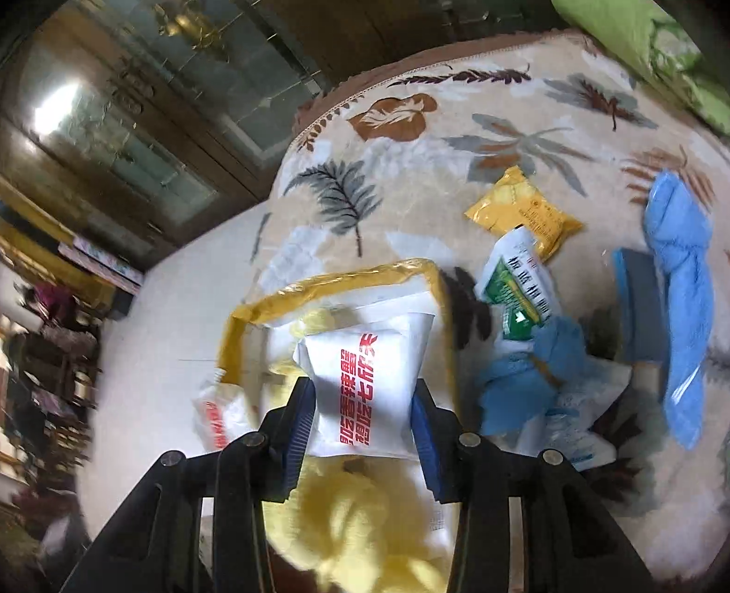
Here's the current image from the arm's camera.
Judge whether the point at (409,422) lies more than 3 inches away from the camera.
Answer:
Yes
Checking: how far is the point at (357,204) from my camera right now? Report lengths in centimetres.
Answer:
26.8 centimetres
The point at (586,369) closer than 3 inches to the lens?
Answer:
No
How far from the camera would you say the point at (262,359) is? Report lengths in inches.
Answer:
9.9 inches
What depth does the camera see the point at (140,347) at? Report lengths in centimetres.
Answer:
144.9 centimetres
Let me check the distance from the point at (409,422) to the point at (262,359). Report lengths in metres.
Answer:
0.184 metres
